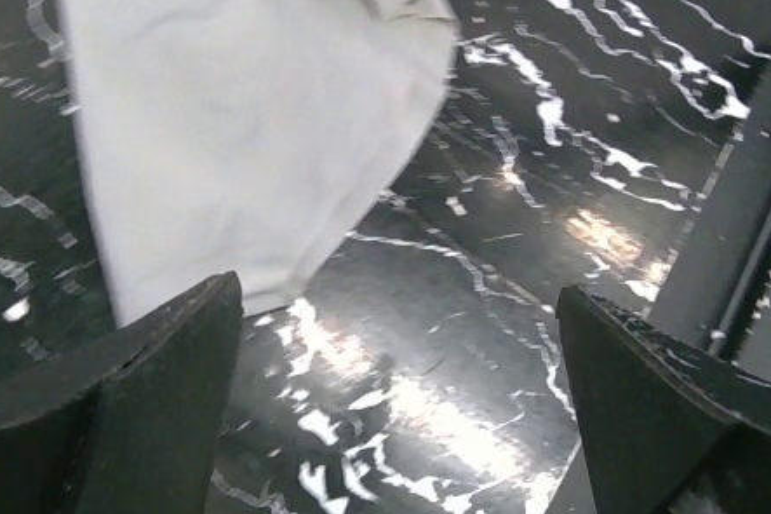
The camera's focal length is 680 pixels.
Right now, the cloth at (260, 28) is 169 millimetres from the gripper tips.
